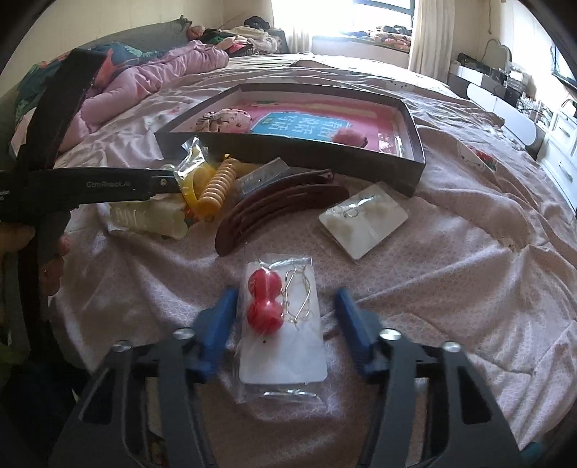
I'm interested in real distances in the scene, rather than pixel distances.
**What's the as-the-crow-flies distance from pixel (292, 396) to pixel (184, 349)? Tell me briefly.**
About 5.0 centimetres apart.

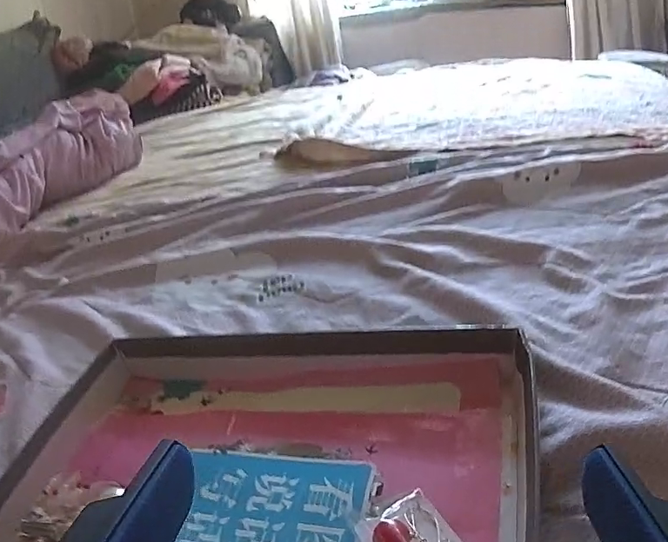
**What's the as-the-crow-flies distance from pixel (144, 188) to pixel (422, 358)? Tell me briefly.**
About 83.3 centimetres apart.

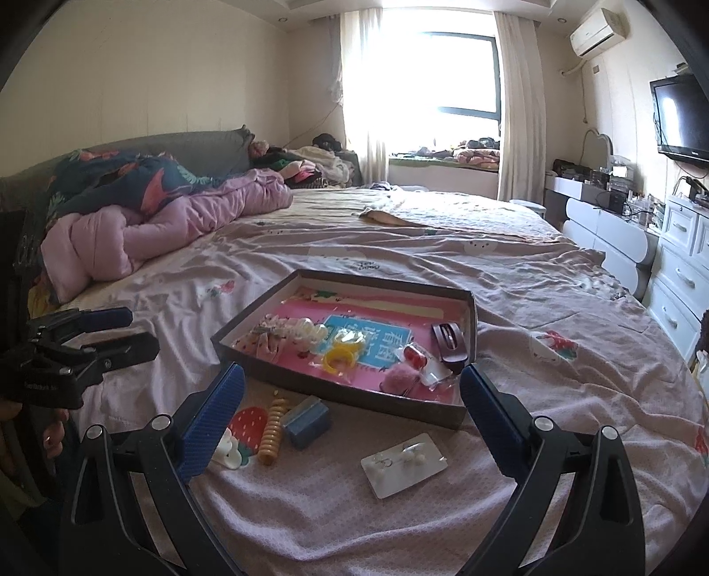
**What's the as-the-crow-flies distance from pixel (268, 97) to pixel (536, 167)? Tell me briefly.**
About 295.1 centimetres apart.

